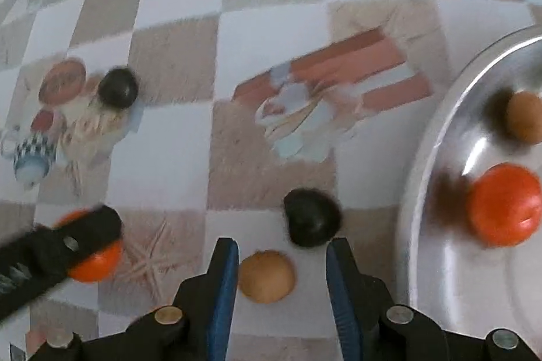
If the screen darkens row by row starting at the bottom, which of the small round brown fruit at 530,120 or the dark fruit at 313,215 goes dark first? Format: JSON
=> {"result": "the dark fruit"}
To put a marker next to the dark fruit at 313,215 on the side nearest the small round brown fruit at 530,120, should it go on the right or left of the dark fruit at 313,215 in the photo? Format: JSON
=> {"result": "right"}
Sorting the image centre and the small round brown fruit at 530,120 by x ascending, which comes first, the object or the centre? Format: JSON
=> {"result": "the centre"}
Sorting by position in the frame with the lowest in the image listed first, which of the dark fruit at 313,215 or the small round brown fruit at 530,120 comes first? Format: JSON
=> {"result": "the dark fruit"}
